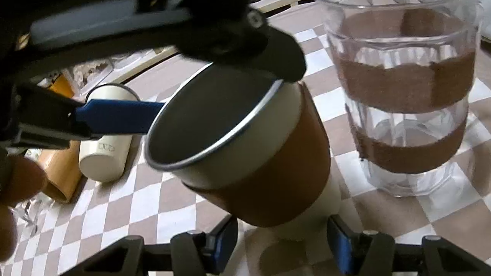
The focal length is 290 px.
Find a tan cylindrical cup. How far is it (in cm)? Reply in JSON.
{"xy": [244, 138], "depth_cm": 8.8}
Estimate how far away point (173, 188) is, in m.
0.254
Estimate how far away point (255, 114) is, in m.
0.088
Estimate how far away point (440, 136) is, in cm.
13.2
